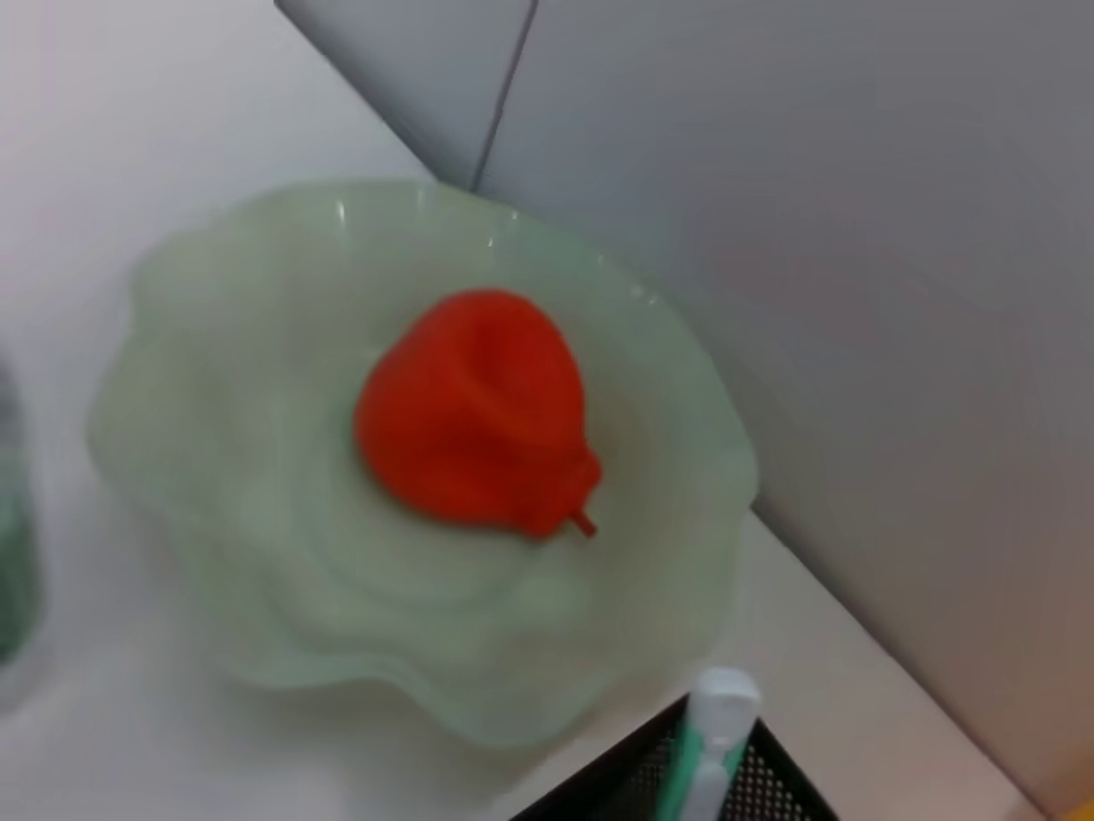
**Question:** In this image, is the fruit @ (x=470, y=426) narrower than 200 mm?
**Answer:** yes

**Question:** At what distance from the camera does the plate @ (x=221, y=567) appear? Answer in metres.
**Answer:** 0.341 m

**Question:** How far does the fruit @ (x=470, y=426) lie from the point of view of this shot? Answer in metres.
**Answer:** 0.342 m

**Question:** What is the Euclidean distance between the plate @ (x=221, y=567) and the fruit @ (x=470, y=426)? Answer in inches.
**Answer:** 3.7 in

